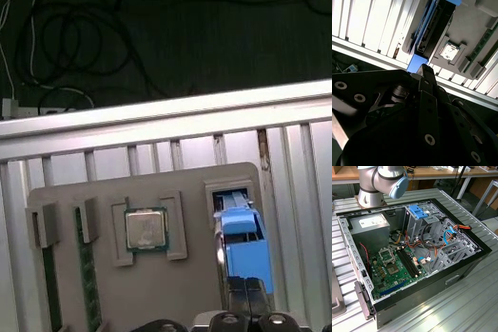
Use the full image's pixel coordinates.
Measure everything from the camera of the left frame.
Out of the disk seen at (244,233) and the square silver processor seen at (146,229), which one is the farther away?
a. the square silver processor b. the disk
a.

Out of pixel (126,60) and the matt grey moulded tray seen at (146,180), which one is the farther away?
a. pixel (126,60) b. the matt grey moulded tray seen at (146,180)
a.

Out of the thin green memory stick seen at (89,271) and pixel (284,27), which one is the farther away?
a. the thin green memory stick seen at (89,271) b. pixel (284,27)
b.

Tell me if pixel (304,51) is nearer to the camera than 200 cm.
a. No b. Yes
b.

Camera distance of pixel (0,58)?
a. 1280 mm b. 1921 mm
a.

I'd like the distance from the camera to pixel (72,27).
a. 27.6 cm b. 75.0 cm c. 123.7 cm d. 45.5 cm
c.

